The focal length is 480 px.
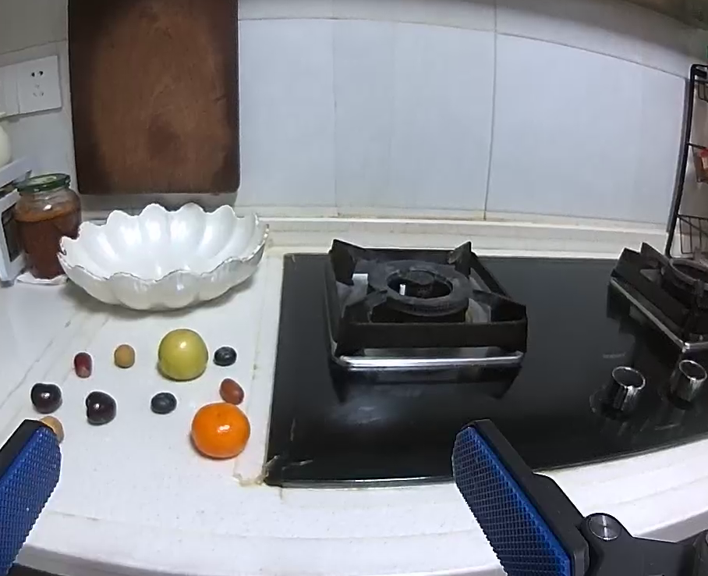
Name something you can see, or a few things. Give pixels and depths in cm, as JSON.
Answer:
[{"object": "empty white scalloped bowl", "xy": [164, 254], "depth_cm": 67.9}, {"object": "green round fruit", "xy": [182, 353], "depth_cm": 41.5}, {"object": "orange mandarin", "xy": [221, 430], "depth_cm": 33.6}, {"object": "black gas hob", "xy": [531, 358], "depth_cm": 49.6}]

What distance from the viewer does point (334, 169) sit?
737 mm

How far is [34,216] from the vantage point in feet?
1.80

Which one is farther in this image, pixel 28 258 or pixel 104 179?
pixel 104 179

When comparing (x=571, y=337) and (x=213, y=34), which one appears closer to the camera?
(x=571, y=337)

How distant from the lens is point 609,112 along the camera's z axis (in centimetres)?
73.5

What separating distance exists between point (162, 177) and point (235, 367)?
0.37 meters

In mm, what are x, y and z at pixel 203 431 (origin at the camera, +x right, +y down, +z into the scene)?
(-110, 108, 336)

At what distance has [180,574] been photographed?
24.9cm

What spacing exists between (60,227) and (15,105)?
0.27m

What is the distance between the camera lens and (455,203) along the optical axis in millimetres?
781

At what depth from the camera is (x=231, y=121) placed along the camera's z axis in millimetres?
654

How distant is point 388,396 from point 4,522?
1.248 ft

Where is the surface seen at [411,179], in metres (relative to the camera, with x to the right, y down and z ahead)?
(0.095, -0.171, 0.757)

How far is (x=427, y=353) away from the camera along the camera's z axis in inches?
18.60

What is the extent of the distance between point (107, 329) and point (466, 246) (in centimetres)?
45.9

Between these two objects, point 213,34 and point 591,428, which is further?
point 213,34

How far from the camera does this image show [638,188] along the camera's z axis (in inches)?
31.61
